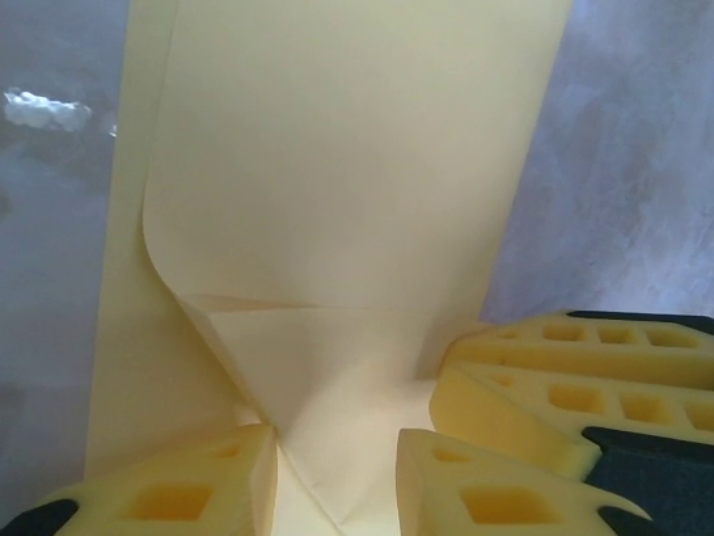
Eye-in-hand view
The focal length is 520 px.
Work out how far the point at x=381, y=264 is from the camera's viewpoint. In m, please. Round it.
0.11

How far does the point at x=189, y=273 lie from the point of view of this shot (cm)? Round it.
8

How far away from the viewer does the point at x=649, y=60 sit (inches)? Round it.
7

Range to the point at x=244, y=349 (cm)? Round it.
9

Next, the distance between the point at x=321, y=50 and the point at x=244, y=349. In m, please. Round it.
0.05

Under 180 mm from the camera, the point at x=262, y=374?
yes

